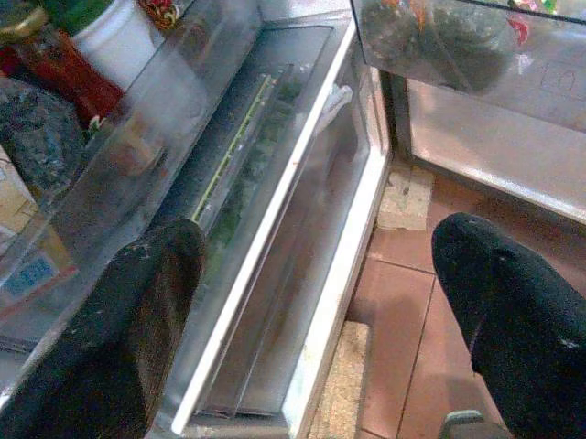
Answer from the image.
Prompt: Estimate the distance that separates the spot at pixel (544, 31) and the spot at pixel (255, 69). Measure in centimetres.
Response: 32.8 centimetres

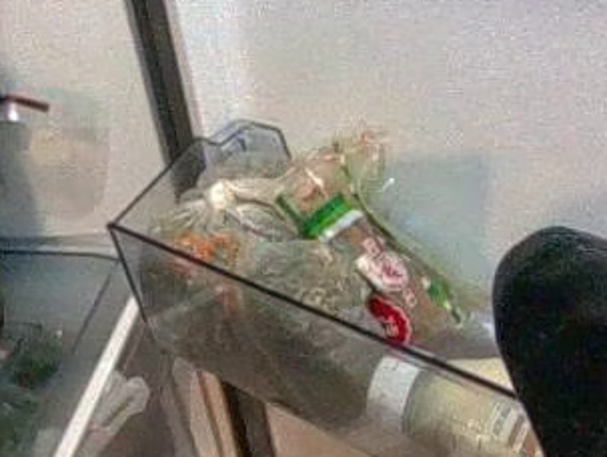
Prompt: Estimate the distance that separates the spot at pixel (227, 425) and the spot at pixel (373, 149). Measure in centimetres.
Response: 38.1 centimetres

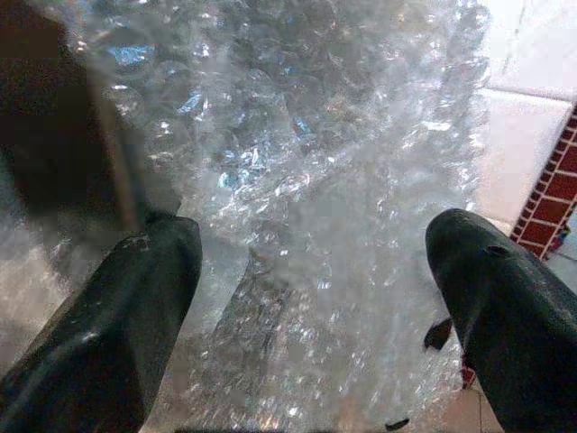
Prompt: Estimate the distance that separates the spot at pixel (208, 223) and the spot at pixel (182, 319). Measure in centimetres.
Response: 3.1 centimetres

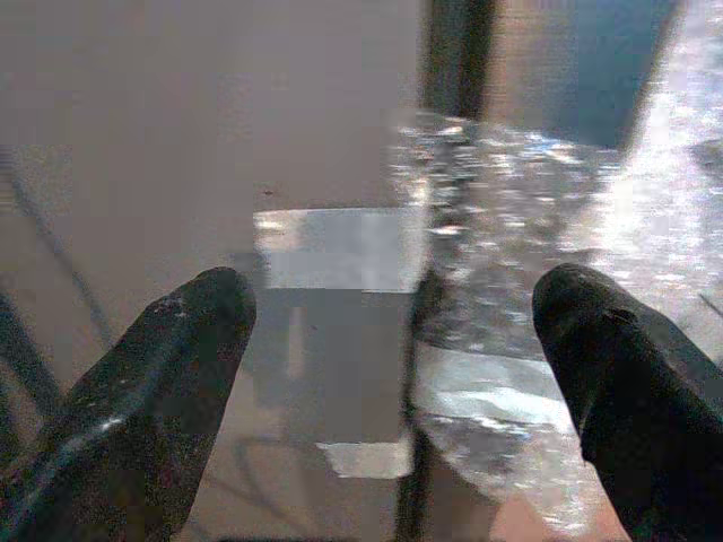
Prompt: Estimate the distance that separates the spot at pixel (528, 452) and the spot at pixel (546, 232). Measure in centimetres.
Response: 10.3 centimetres

